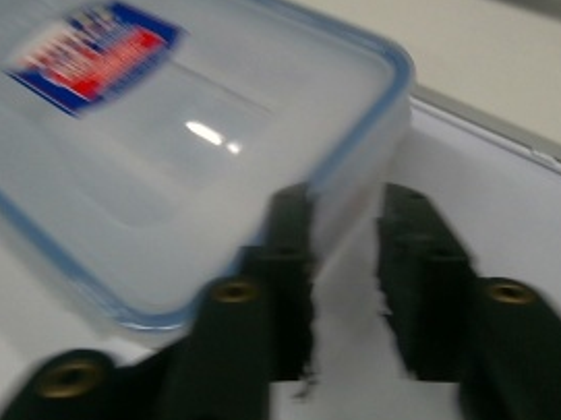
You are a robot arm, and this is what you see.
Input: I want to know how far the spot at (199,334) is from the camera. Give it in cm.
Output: 6.3 cm
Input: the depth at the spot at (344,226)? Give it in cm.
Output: 17.8 cm
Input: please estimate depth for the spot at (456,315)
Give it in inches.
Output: 3.0 in
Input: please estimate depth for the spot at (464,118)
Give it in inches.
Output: 8.1 in
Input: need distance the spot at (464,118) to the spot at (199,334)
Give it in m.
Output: 0.182 m
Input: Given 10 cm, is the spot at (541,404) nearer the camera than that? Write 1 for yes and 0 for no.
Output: 1
